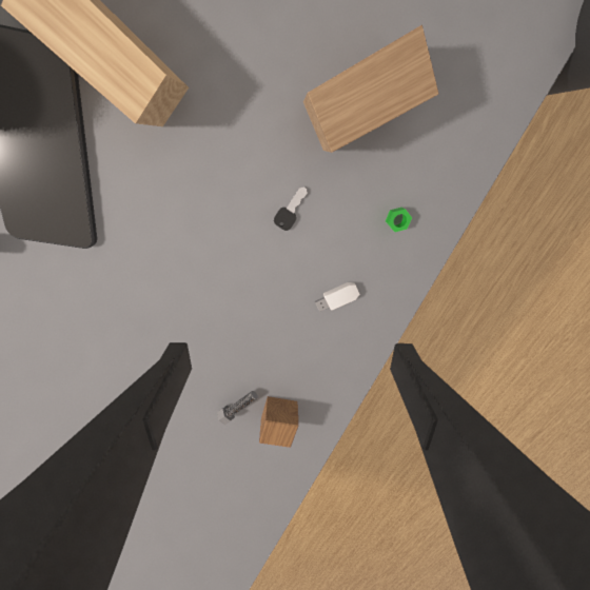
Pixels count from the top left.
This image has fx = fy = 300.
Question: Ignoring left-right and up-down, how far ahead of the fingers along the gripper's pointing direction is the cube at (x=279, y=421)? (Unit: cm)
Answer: 15.4

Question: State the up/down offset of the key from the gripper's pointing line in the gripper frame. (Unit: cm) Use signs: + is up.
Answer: 1.3

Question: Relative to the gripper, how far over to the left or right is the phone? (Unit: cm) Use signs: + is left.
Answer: 20.2

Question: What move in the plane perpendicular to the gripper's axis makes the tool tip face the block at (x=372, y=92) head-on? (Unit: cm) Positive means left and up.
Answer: (-5.3, 10.0)

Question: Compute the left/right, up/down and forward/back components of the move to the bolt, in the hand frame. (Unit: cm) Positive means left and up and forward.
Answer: (7.3, -22.5, 17.8)

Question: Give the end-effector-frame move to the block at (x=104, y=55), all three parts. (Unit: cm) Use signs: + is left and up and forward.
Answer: (11.5, 11.8, 14.3)

